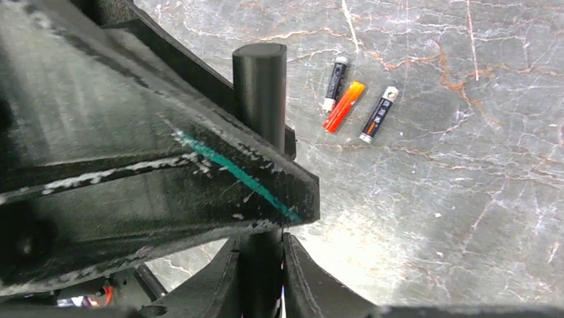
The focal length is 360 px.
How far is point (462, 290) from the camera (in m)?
0.234
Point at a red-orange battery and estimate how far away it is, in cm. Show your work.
Position in the image: (352, 93)
Opposite edges: (327, 130), (360, 83)
Apparent span = sqrt((360 - 327)^2 + (130 - 83)^2) = 57 px
Physical span ≈ 4.2 cm
Depth = focal length * physical span / apparent span = 360 * 4.2 / 57 = 26.5 cm
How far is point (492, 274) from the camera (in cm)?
22.5
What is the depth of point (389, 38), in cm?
26.7
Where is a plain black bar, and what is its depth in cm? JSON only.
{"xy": [259, 60], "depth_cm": 8.9}
